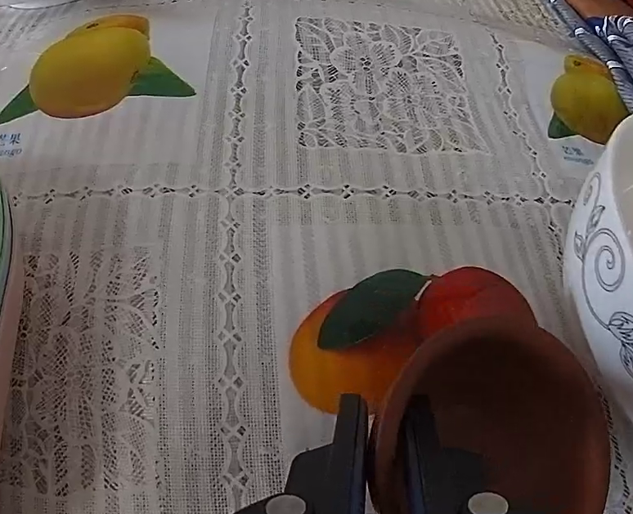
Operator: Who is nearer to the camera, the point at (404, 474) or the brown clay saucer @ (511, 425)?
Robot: It's the point at (404, 474).
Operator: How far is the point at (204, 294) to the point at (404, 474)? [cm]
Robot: About 8.5 centimeters, straight-line.
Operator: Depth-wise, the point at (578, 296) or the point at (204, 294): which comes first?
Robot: the point at (578, 296)
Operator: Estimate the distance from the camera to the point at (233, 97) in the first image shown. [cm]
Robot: Estimated at 19.6 centimeters.
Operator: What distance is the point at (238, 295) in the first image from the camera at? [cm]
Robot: 15.3 centimeters, roughly.
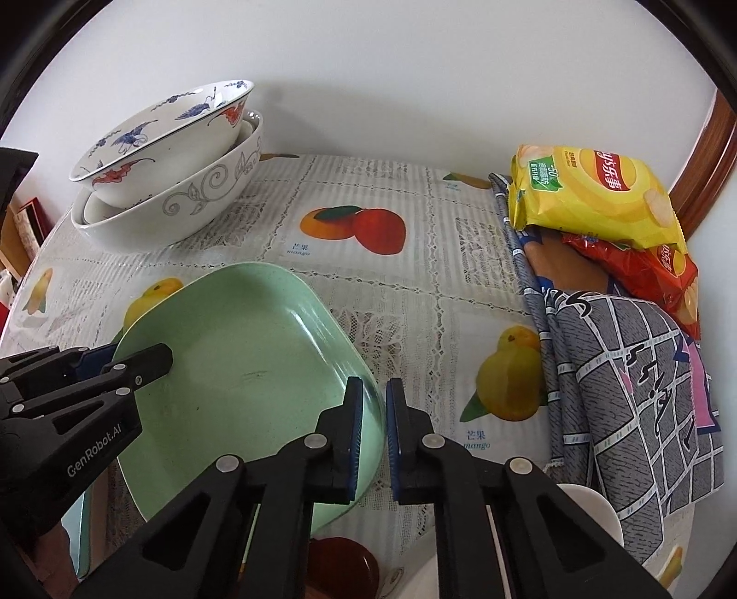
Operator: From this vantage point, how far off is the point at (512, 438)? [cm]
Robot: Somewhere near 14.4 centimeters.
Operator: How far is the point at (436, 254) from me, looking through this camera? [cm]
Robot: It's 21.1 centimeters away.
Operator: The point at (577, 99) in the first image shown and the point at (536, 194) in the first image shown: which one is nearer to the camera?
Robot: The point at (536, 194) in the first image shown, it seems.
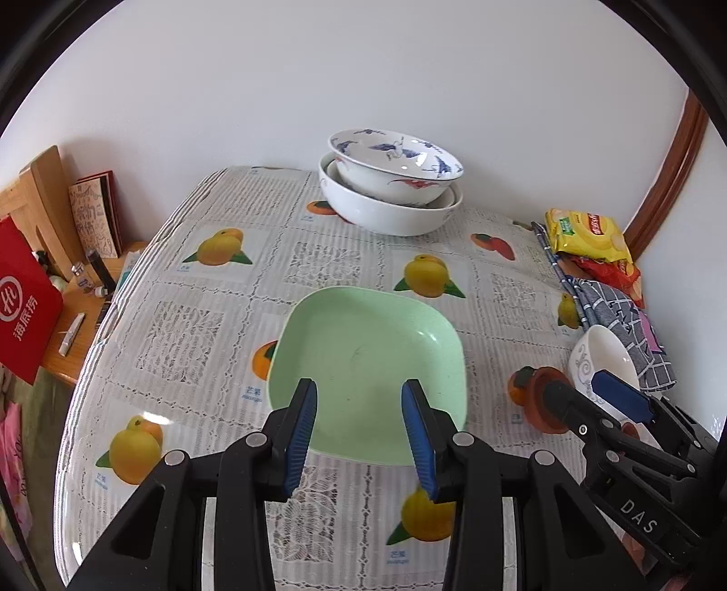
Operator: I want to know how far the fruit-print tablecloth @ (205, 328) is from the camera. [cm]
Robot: Somewhere near 23.3 centimeters.
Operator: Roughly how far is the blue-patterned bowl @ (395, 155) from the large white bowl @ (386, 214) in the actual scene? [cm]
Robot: 17.3 centimeters
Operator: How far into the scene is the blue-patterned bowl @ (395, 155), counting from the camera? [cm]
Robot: 38.4 centimeters or so.
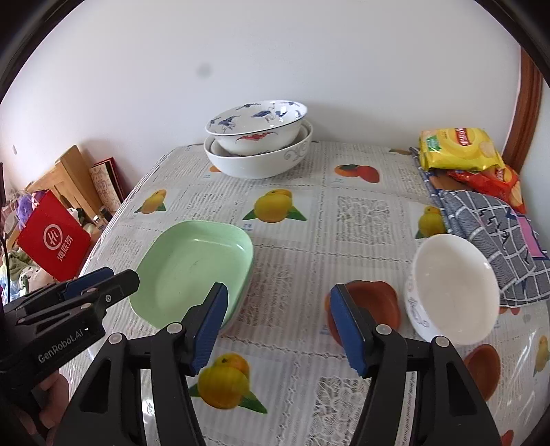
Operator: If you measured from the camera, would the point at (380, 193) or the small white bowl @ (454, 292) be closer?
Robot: The small white bowl @ (454, 292) is nearer the lens.
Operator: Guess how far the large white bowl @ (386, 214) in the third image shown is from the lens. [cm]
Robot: Roughly 28.9 centimeters.
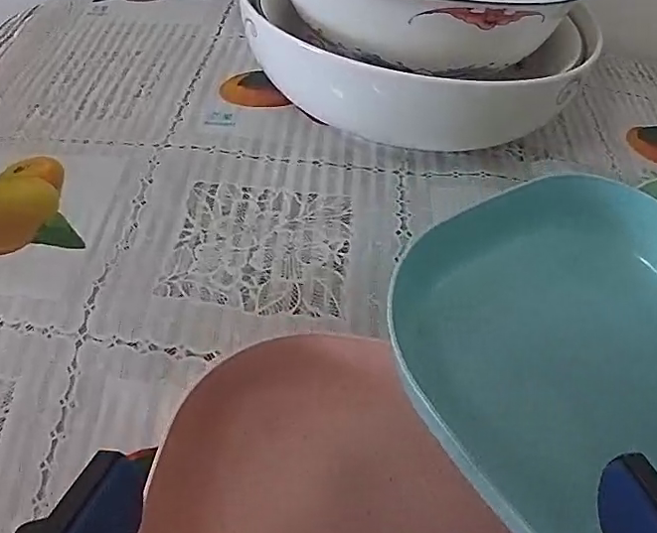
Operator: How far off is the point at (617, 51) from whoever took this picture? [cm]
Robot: About 42.9 centimeters.
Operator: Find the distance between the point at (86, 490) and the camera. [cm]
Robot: I'd say 8.9 centimeters.
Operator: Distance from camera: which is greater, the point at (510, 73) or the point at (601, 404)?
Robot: The more distant is the point at (510, 73).
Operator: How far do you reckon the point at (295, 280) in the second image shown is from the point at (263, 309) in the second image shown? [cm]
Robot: roughly 3.0 centimeters
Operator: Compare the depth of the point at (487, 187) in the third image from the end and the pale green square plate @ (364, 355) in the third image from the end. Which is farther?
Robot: My answer is the point at (487, 187) in the third image from the end.
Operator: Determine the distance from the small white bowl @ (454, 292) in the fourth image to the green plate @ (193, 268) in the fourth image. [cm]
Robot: Straight line: 33.1 centimeters.
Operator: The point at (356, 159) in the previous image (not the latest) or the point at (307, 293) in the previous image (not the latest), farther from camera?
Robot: The point at (356, 159) in the previous image (not the latest), I'd say.
